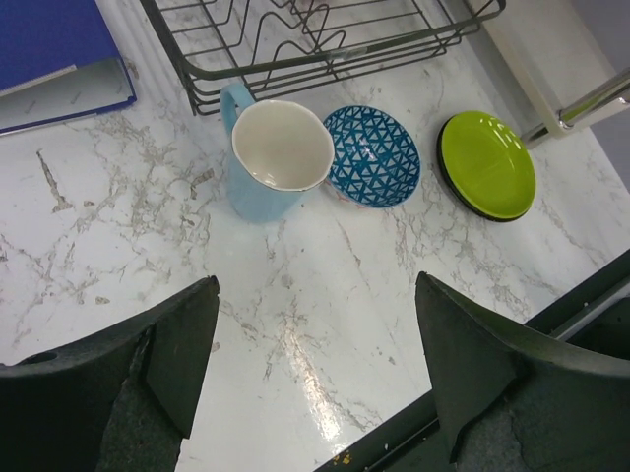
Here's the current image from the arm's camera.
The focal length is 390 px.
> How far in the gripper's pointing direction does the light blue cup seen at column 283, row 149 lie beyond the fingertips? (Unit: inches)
7.8 in
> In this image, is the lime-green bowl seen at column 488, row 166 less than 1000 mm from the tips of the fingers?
yes
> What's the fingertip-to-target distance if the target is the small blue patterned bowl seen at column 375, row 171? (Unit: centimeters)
32.1 cm
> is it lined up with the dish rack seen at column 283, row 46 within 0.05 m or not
no
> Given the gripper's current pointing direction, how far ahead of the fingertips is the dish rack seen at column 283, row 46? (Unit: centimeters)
40.1 cm
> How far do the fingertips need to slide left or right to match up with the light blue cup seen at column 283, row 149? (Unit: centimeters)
left 3.1 cm
